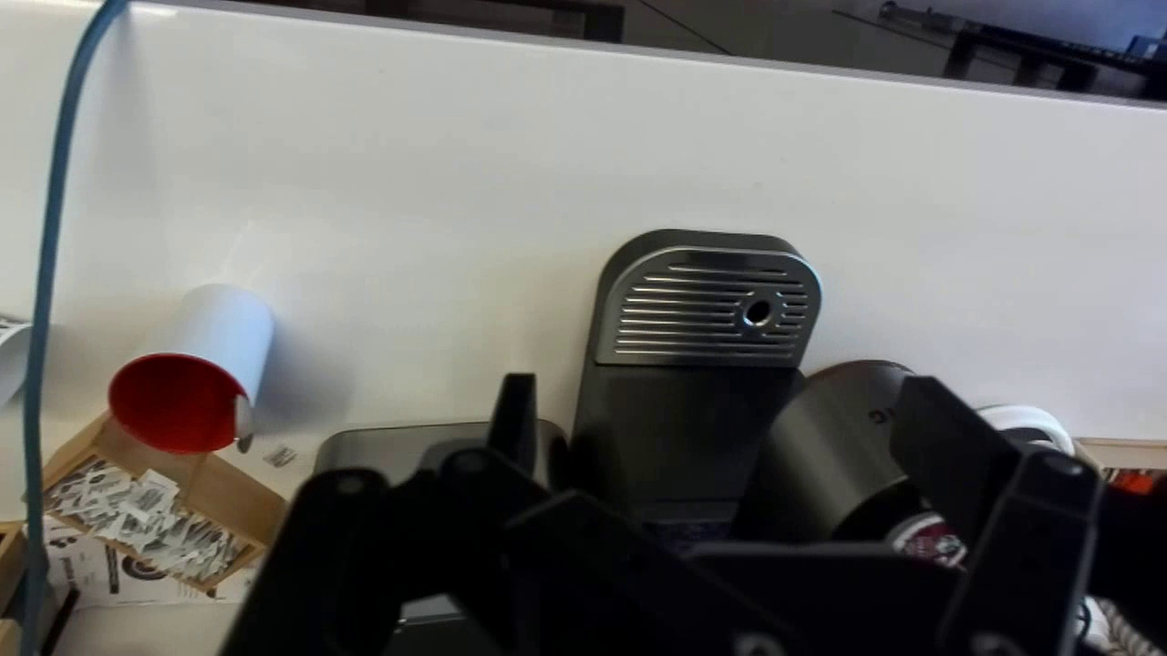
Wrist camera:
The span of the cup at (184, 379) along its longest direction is 13.3 centimeters.
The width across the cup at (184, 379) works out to 8.5 centimeters.
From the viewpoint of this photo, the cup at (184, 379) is 52.0 centimeters away.
